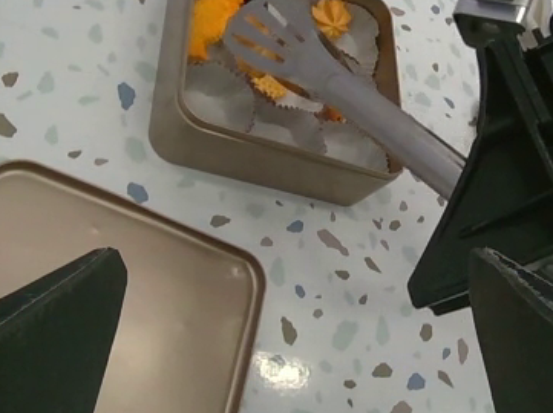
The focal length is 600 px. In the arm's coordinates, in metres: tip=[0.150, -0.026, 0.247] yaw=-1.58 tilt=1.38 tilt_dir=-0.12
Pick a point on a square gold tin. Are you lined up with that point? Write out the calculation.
Square gold tin: at (264, 173)
Going straight down, the gripper lands at: (81, 388)
Gap right in the image ≈ 0.095 m
Gap up in the image ≈ 0.151 m
Image right, in the arm's axes = (cos(yaw), sin(yaw)) = (cos(-1.58), sin(-1.58)) = (-0.009, -1.000)
Image up, in the arm's axes = (-sin(yaw), cos(yaw)) = (1.000, -0.009)
Move = gap right × image right + gap up × image up = 0.095 × (-0.009, -1.000) + 0.151 × (1.000, -0.009) = (0.150, -0.096) m
Goal = tip + move = (0.150, -0.026) + (0.150, -0.096) = (0.300, -0.122) m
Distance to move = √(0.150² + (-0.096)²) = 0.178 m
Lined up (within 0.02 m)? 0.178 ≥ 0.02, so no
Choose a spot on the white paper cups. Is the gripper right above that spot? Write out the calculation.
White paper cups: at (230, 104)
Going straight down, the gripper lands at: (81, 388)
Gap right in the image ≈ 0.068 m
Gap up in the image ≈ 0.206 m
Image right, in the arm's axes = (cos(yaw), sin(yaw)) = (cos(-1.58), sin(-1.58)) = (-0.009, -1.000)
Image up, in the arm's axes = (-sin(yaw), cos(yaw)) = (1.000, -0.009)
Move = gap right × image right + gap up × image up = 0.068 × (-0.009, -1.000) + 0.206 × (1.000, -0.009) = (0.205, -0.070) m
Goal = tip + move = (0.150, -0.026) + (0.205, -0.070) = (0.355, -0.096) m
Distance to move = √(0.205² + (-0.070)²) = 0.217 m
Lined up (within 0.02 m)? 0.217 ≥ 0.02, so no
